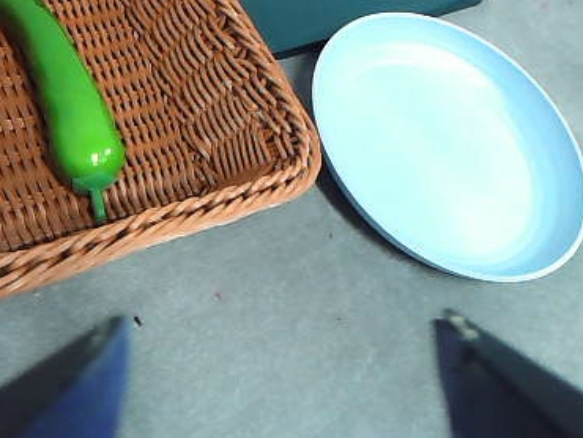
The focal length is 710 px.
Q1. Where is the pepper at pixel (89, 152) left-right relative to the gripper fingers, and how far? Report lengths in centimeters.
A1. left 8.6 centimeters

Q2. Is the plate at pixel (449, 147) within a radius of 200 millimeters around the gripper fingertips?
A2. no

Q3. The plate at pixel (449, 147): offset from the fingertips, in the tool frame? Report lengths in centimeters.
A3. right 10.9 centimeters, down 6.6 centimeters and forward 33.7 centimeters

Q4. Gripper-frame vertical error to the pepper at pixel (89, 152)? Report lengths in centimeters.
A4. down 2.3 centimeters

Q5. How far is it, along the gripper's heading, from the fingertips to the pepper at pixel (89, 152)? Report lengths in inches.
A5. roughly 7.4 inches

